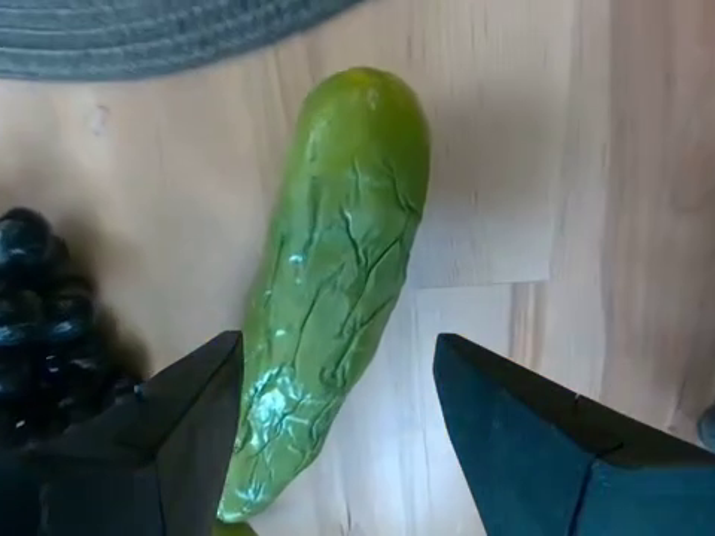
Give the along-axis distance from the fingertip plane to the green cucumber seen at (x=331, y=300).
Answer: 1.2 centimeters
